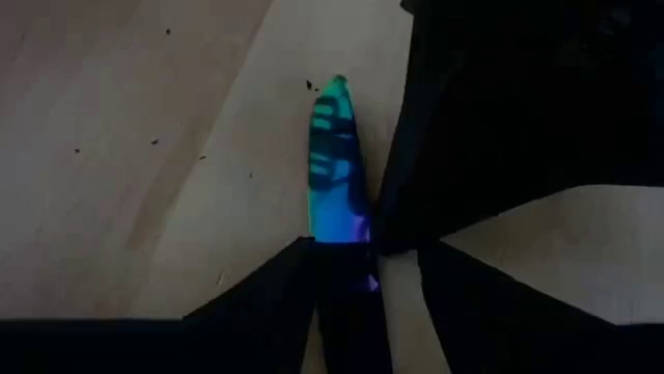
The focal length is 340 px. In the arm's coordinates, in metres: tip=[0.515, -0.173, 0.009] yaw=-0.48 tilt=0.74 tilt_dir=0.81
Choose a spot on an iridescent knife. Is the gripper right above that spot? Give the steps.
Iridescent knife: at (337, 170)
Spot straight below the gripper: (365, 248)
Offset right in the image ≈ -0.012 m
Offset up in the image ≈ 0.019 m
Image right, in the arm's axes = (cos(yaw), sin(yaw)) = (cos(-0.48), sin(-0.48)) = (0.887, -0.462)
Image up, in the arm's axes = (-sin(yaw), cos(yaw)) = (0.462, 0.887)
Move = offset right × image right + offset up × image up = -0.012 × (0.887, -0.462) + 0.019 × (0.462, 0.887) = (-0.002, 0.022) m
Goal = tip + move = (0.515, -0.173) + (-0.002, 0.022) = (0.513, -0.151) m
Distance to move = √((-0.002)² + 0.022²) = 0.022 m
Lined up (within 0.02 m)? 0.022 ≥ 0.02, so no
